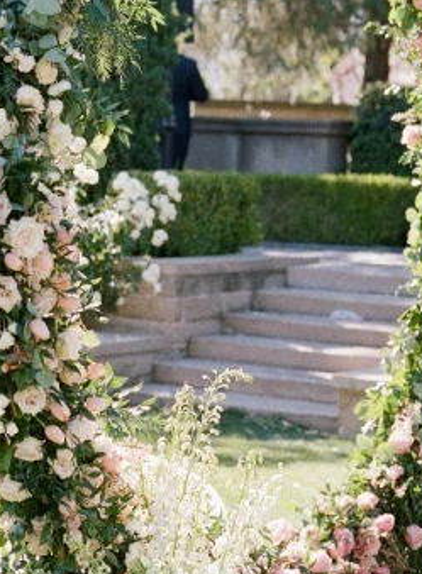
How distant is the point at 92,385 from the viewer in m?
4.03

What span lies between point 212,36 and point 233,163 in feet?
8.72

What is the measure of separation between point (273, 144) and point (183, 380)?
7.08 metres

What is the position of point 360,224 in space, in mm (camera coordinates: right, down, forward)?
(1347, -566, 13494)

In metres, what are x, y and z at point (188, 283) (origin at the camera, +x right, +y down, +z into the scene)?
(-0.15, -0.02, 9.98)

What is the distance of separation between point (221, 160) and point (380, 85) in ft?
6.62

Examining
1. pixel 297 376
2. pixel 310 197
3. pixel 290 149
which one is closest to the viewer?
pixel 297 376

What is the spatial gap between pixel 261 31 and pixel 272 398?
375 inches

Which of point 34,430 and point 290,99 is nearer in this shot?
point 34,430

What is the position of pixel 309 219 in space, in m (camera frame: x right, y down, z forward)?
(0.90, -0.62, 13.71)

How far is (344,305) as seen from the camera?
10.2 m

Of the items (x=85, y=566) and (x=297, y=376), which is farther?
(x=297, y=376)

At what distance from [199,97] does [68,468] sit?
958 centimetres

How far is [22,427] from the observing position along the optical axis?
392 centimetres

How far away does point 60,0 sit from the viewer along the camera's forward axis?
3.81 m

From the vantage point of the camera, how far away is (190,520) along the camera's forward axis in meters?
4.17

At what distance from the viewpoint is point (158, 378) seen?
966cm

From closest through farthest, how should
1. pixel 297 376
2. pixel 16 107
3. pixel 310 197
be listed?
pixel 16 107
pixel 297 376
pixel 310 197

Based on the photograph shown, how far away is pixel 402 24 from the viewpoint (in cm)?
535

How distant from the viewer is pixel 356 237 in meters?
13.5

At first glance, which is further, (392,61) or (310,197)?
(392,61)

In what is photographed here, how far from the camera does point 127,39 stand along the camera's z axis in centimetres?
415

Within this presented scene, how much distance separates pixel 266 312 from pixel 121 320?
1107 mm
